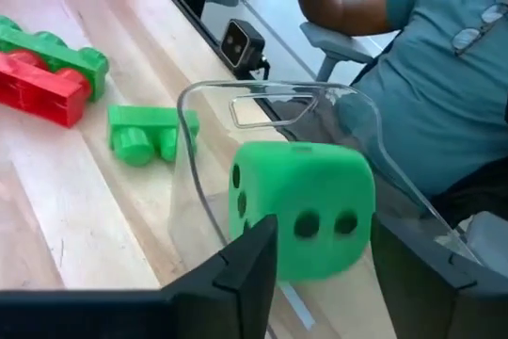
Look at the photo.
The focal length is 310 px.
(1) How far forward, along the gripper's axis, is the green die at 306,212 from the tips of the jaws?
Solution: The approach-axis offset between the TCP and the green die at 306,212 is 30mm.
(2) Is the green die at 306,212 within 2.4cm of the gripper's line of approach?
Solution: Yes.
